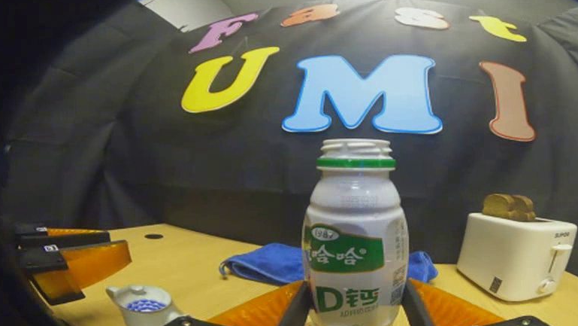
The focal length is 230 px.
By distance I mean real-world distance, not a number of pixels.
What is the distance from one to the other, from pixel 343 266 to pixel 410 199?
400 millimetres

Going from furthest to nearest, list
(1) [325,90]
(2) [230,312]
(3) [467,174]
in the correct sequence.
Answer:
(1) [325,90] > (3) [467,174] > (2) [230,312]

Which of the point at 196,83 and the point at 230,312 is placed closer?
the point at 230,312

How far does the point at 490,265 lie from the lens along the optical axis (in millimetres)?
218

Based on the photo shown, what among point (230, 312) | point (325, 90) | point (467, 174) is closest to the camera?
point (230, 312)

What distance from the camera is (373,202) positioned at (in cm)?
9.9

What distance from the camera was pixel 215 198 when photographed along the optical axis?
0.652 metres

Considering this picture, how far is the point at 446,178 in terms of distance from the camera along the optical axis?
0.394 meters

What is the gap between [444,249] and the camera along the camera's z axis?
1.235ft

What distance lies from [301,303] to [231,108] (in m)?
0.649

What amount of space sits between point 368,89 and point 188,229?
71.3cm

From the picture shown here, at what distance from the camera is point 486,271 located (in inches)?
8.73

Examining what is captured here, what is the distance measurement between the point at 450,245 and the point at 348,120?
1.301ft

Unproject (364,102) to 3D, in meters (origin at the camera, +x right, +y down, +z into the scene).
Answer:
(0.162, -0.165, 0.484)

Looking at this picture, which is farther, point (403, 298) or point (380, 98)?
point (380, 98)

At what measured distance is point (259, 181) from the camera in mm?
586

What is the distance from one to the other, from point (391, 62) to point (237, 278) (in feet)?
2.033

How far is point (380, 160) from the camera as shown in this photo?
105mm

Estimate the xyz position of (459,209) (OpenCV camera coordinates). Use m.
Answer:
(0.359, 0.097, 0.374)

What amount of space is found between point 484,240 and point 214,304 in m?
0.453

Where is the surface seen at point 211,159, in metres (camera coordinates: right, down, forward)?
(-0.241, -0.021, 0.671)

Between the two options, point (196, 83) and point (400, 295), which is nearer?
point (400, 295)

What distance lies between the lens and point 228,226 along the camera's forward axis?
62.5 cm
